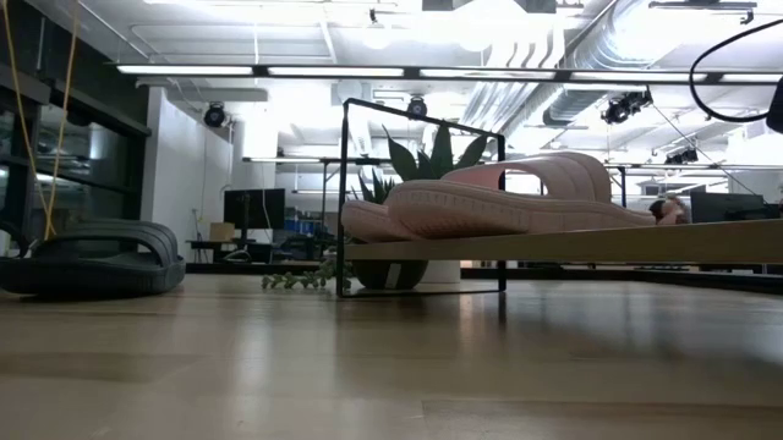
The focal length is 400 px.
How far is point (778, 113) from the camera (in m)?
0.302
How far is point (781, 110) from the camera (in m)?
0.299
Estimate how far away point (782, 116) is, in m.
0.299
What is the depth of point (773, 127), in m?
0.310
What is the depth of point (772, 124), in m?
0.309
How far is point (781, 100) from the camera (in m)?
0.298
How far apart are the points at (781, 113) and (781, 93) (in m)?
0.014
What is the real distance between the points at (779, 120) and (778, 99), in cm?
1.6
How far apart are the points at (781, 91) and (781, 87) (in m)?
0.003
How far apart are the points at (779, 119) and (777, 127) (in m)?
0.007
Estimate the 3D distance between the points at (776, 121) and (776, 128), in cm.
0.6
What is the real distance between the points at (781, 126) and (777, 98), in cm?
2.1
